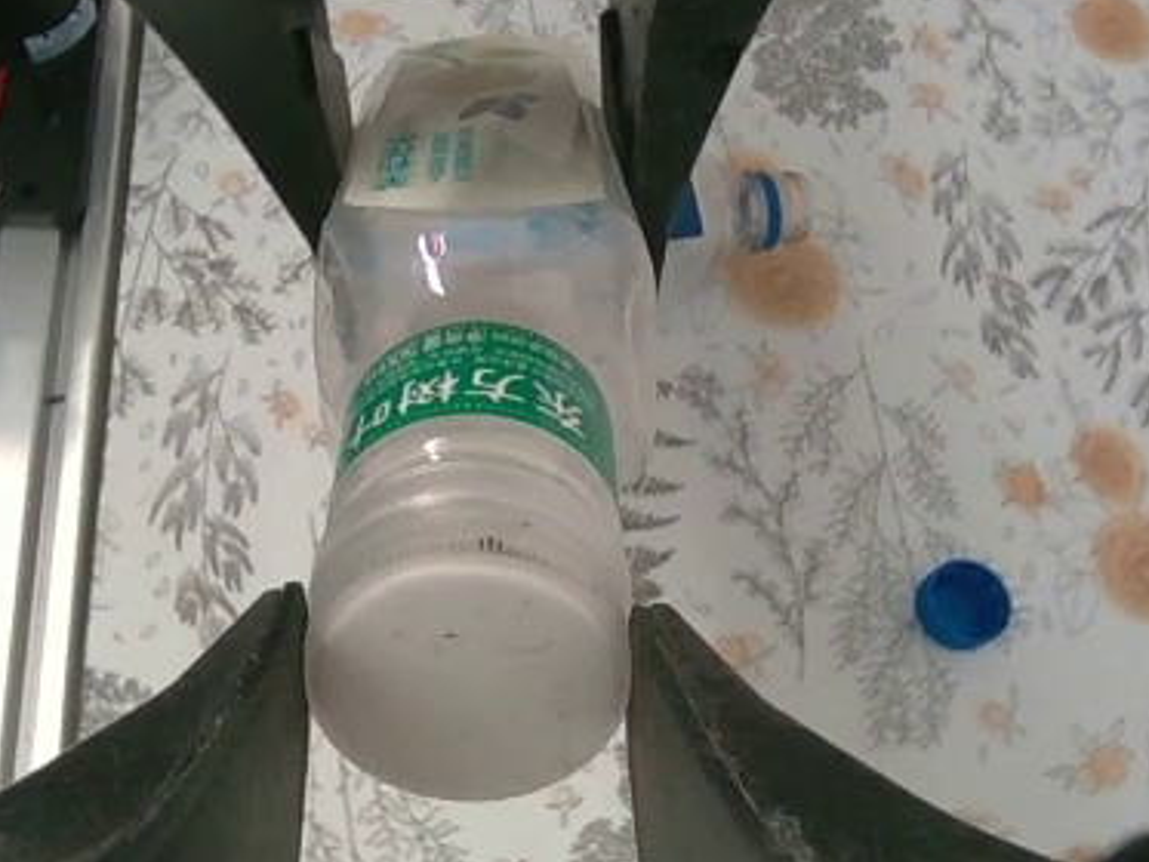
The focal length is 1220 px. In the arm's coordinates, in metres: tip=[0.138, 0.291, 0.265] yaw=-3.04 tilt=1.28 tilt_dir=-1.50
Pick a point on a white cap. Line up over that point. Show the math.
White cap: pixel (466, 638)
Going straight down, the gripper lands at: (475, 627)
Gap right in the picture ≈ -0.002 m
Gap up in the picture ≈ -0.005 m
Picture right, in the arm's axes = (cos(yaw), sin(yaw)) = (cos(-3.04), sin(-3.04)) = (-0.995, -0.101)
Picture up, in the arm's axes = (-sin(yaw), cos(yaw)) = (0.101, -0.995)
Move = gap right × picture right + gap up × picture up = -0.002 × (-0.995, -0.101) + (-0.005) × (0.101, -0.995) = (0.001, 0.005) m
Goal = tip + move = (0.138, 0.291) + (0.001, 0.005) = (0.139, 0.296) m
Distance to move = √(0.001² + 0.005²) = 0.005 m
Lined up to begin with (within 0.02 m)? 0.005 < 0.02, so yes
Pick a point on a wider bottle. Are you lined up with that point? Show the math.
Wider bottle: pixel (488, 284)
Going straight down, the gripper lands at: (475, 627)
Gap right in the picture ≈ 0.003 m
Gap up in the picture ≈ 0.058 m
Picture right, in the arm's axes = (cos(yaw), sin(yaw)) = (cos(-3.04), sin(-3.04)) = (-0.995, -0.101)
Picture up, in the arm's axes = (-sin(yaw), cos(yaw)) = (0.101, -0.995)
Move = gap right × picture right + gap up × picture up = 0.003 × (-0.995, -0.101) + 0.058 × (0.101, -0.995) = (0.003, -0.058) m
Goal = tip + move = (0.138, 0.291) + (0.003, -0.058) = (0.141, 0.233) m
Distance to move = √(0.003² + (-0.058)²) = 0.058 m
Lined up (within 0.02 m)? 0.058 ≥ 0.02, so no
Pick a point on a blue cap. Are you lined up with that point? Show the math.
Blue cap: pixel (959, 598)
Going straight down, the gripper lands at: (475, 627)
Gap right in the picture ≈ 0.195 m
Gap up in the picture ≈ 0.090 m
Picture right, in the arm's axes = (cos(yaw), sin(yaw)) = (cos(-3.04), sin(-3.04)) = (-0.995, -0.101)
Picture up, in the arm's axes = (-sin(yaw), cos(yaw)) = (0.101, -0.995)
Move = gap right × picture right + gap up × picture up = 0.195 × (-0.995, -0.101) + 0.090 × (0.101, -0.995) = (-0.185, -0.109) m
Goal = tip + move = (0.138, 0.291) + (-0.185, -0.109) = (-0.047, 0.182) m
Distance to move = √((-0.185)² + (-0.109)²) = 0.215 m
Lined up (within 0.02 m)? 0.215 ≥ 0.02, so no
